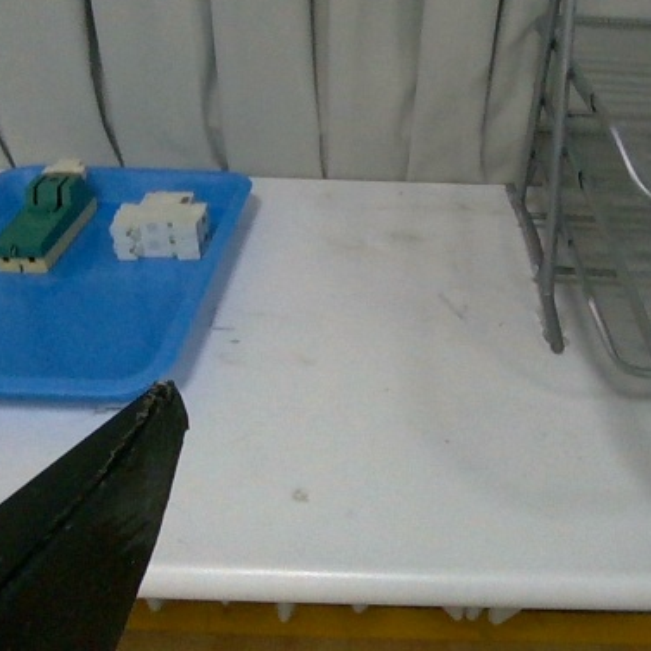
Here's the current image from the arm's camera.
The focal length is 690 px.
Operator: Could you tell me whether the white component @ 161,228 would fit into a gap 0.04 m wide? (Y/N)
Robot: N
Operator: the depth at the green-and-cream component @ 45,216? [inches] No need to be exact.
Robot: 25
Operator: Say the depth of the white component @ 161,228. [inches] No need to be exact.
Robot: 24
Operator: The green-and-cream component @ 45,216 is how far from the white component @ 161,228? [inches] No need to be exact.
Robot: 5
